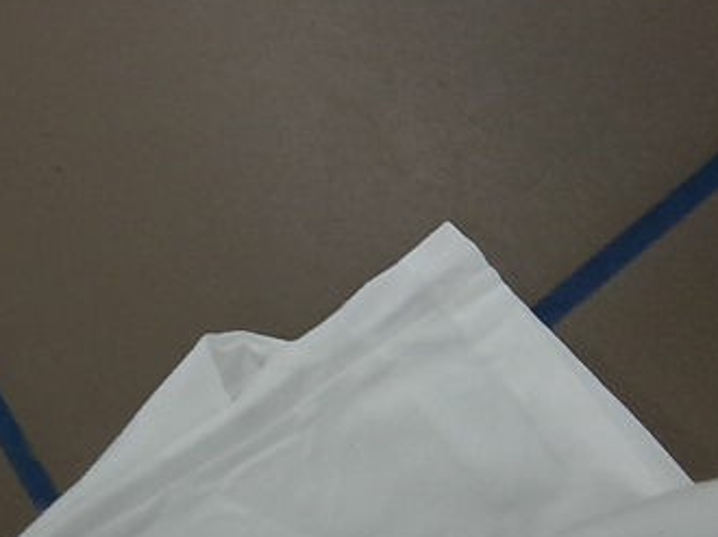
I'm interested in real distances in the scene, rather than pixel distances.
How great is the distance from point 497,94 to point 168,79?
0.14 metres

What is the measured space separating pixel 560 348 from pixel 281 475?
10.3cm

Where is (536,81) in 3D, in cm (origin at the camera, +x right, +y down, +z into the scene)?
(6.9, -7.3, 39.6)

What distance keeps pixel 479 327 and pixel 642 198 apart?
7.6 centimetres

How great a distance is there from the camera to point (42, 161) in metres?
0.43

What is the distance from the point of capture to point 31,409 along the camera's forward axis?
1.249ft

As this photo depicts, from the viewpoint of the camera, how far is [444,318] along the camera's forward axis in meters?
0.35

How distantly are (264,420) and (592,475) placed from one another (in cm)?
11.0

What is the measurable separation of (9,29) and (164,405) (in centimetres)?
21.9

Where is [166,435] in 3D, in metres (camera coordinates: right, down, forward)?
(-0.069, 0.060, 0.358)

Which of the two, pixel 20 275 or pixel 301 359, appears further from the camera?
pixel 20 275

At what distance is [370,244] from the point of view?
0.38m

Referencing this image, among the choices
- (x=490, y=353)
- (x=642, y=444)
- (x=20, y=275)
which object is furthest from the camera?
(x=20, y=275)

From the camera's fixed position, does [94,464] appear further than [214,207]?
No

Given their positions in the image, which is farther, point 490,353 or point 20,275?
point 20,275

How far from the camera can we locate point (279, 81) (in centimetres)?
42.3

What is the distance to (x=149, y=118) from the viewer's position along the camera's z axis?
0.43 metres

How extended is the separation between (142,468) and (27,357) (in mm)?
74

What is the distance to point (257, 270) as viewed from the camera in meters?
0.39

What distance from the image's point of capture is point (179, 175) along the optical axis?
413mm

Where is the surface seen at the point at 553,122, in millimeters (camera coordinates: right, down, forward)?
(74, -56, 386)

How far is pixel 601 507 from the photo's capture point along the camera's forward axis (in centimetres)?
31.6

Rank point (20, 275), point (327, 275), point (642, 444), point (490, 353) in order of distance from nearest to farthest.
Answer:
point (642, 444) < point (490, 353) < point (327, 275) < point (20, 275)
